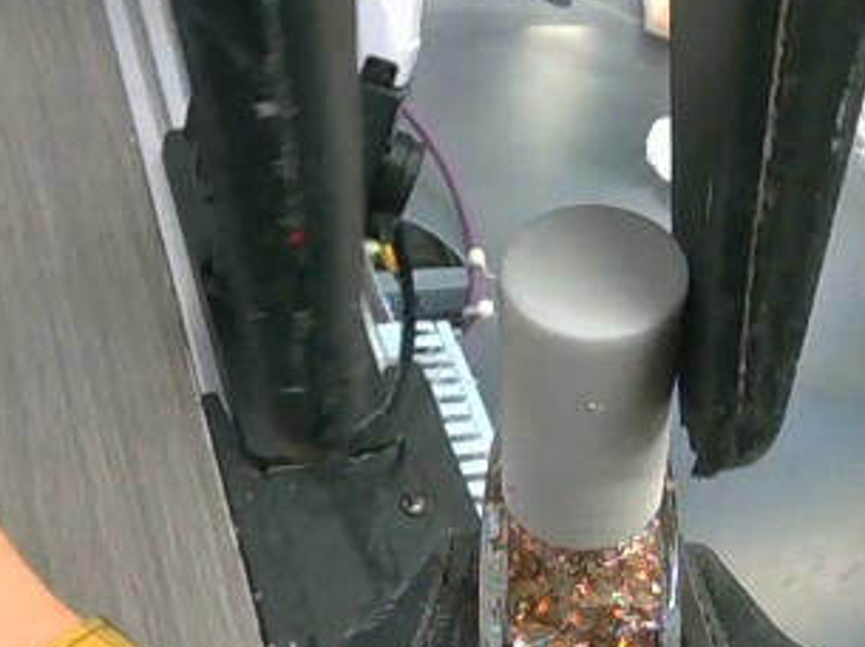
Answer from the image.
Q: If one arm comes in from the left edge of the photo and another from the right, which arm is nearer to the glitter polish bottle at pixel (x=582, y=534), right or left?
A: right
Q: Cutting away the image from the top down, is the glitter polish bottle at pixel (x=582, y=534) gone before the white cap at pixel (x=594, y=273)?
A: no
